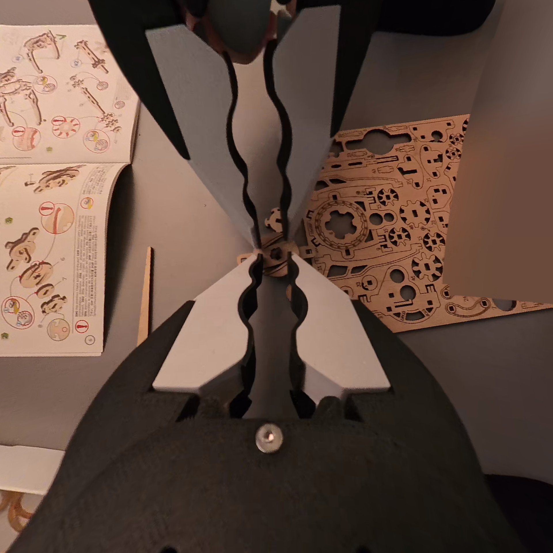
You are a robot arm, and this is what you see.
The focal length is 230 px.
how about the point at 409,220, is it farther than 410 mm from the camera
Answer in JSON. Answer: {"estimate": false}
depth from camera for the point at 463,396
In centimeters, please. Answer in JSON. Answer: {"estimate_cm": 15.0}
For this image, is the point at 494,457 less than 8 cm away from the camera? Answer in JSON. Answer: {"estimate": false}
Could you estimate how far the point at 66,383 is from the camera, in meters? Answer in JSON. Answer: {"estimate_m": 0.152}
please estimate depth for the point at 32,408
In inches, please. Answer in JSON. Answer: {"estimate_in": 5.8}
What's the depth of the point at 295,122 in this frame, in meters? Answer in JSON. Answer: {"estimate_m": 0.100}
